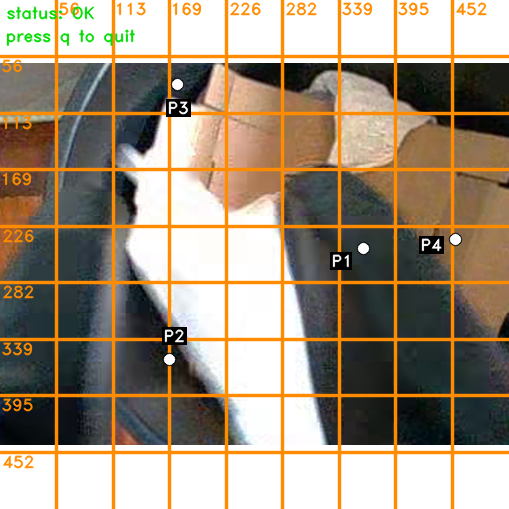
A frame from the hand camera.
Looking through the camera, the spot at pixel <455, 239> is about 38.3 cm away.
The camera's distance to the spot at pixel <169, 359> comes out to 37.3 cm.
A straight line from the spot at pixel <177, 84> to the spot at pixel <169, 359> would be 16.9 cm long.
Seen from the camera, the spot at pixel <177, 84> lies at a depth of 38.0 cm.
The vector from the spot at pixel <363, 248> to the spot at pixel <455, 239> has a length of 32.9 cm.
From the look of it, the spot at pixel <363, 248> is 7.2 cm from the camera.
